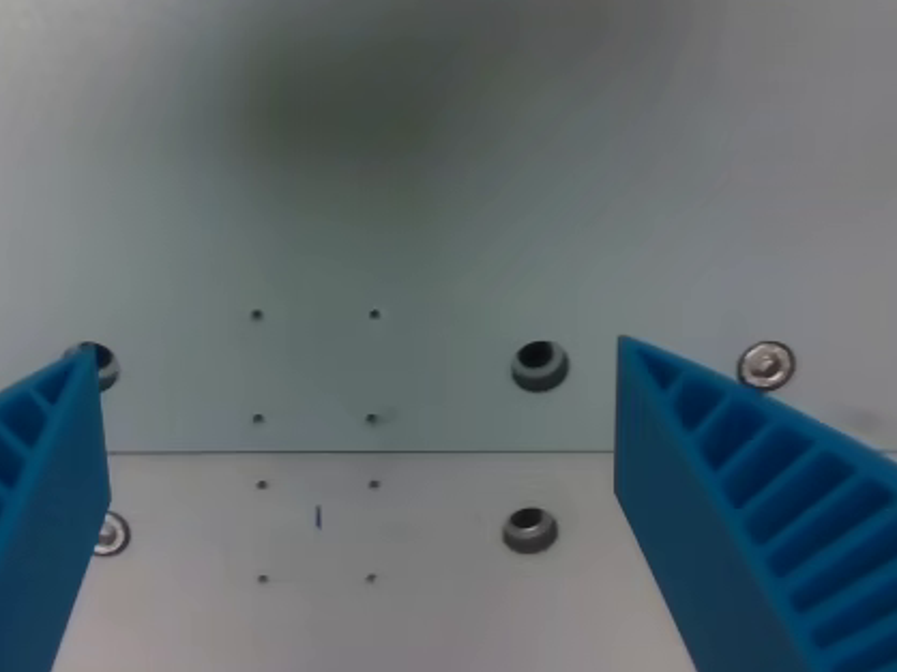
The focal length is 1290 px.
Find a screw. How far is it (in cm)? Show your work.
Position in the image: (528, 529)
Endpoints: (503, 530), (556, 530)
Apparent span = 556 − 503 = 53 px
Actual span ≈ 1.8 cm
Depth = focal length × actual span / apparent span = 1290 × 1.8 / 53 = 43.8 cm
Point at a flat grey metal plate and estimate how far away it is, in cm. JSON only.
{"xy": [361, 11], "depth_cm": 36.8}
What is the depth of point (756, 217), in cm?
39.4
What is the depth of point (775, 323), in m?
0.409
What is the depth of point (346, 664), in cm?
45.8
